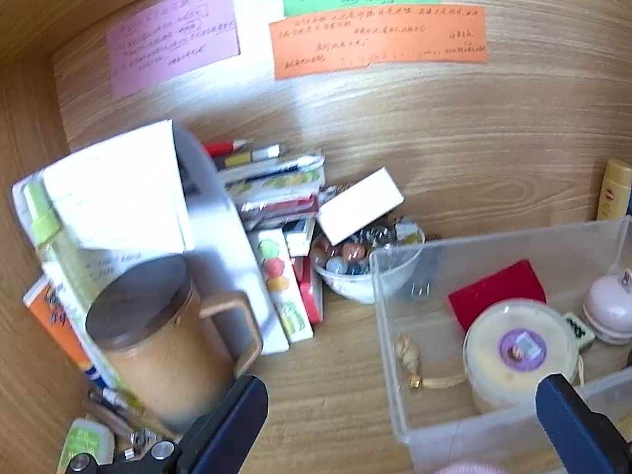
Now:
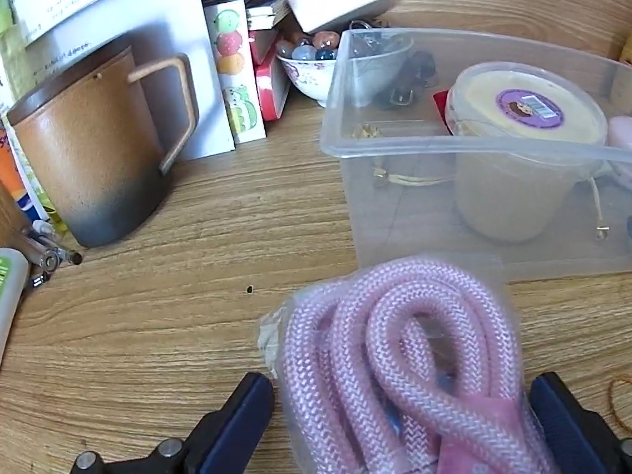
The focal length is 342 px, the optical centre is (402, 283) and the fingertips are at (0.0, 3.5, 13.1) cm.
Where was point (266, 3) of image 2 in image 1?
[298, 226]
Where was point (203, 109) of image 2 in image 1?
[261, 323]
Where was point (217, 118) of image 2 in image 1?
[271, 325]
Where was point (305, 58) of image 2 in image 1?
[338, 271]
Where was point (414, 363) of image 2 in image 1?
out of view
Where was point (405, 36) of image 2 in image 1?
[419, 251]
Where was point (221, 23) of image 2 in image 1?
[264, 249]
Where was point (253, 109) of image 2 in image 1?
[301, 317]
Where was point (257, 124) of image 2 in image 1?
[305, 327]
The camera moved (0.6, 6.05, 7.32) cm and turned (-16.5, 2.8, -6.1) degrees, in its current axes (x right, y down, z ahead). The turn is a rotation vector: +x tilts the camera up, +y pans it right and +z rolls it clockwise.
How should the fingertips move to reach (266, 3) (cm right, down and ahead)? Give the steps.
Same point in image 1: (298, 226)
Lens distortion: too large to triangulate
Estimated depth ≈ 15.4 cm
Right of the camera ≈ -8.9 cm
Down from the camera ≈ -18.3 cm
Offset = (right, down, depth) - fingertips = (-8.9, -18.3, 15.4) - (0.0, 3.5, 13.1) = (-8.9, -21.8, 2.3) cm
Would closing now pinch that exact spot? no
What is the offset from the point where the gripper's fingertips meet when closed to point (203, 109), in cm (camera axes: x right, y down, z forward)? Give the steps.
Same point in image 1: (261, 323)
Lens distortion: too large to triangulate
Estimated depth ≈ 18.2 cm
Right of the camera ≈ -13.5 cm
Down from the camera ≈ -11.8 cm
Offset = (right, down, depth) - fingertips = (-13.5, -11.8, 18.2) - (0.0, 3.5, 13.1) = (-13.5, -15.3, 5.1) cm
Would closing now pinch that exact spot? no
